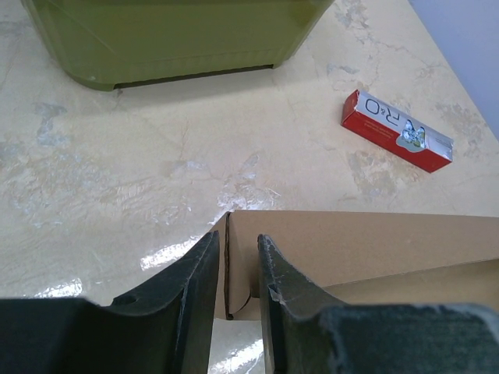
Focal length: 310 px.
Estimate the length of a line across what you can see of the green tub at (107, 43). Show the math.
Physical size ≈ 30.7 cm
Opposite edges: (46, 45), (299, 45)
Size in the image = 299 - 46 = 253 px
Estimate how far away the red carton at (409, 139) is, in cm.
49.4
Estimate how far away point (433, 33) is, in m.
0.701
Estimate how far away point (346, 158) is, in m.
0.464
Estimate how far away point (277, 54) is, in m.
0.430
